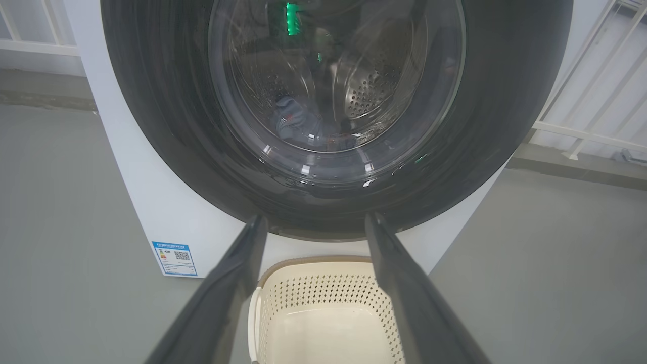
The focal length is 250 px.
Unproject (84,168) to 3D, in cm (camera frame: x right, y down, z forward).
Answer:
(-69.9, -2.1, 69.5)

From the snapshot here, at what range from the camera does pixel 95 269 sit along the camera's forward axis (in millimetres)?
488

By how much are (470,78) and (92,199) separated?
0.862m

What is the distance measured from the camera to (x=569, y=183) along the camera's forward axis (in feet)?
3.654

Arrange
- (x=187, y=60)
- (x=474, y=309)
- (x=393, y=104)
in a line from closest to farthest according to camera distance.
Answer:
1. (x=187, y=60)
2. (x=393, y=104)
3. (x=474, y=309)

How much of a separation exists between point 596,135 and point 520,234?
2.458 ft

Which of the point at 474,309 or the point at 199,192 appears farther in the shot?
the point at 474,309

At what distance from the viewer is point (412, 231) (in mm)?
444

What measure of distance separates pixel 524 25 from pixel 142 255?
0.735 meters

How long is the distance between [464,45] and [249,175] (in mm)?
286

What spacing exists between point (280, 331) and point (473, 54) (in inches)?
21.06

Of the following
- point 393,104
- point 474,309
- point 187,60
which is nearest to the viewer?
point 187,60

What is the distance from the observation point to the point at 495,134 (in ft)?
0.933

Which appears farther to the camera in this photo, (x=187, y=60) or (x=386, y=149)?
(x=386, y=149)

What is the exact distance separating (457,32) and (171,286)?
632mm

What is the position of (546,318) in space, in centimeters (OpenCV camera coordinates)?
(52.3, 33.6, 55.3)

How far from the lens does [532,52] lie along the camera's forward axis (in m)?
0.234

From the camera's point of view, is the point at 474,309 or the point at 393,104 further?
the point at 474,309

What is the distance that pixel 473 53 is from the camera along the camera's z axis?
252 millimetres

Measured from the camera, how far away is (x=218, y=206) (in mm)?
334

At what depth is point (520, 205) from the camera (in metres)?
0.931

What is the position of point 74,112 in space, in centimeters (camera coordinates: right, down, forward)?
(-91.9, -23.3, 86.8)

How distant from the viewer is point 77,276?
472 millimetres
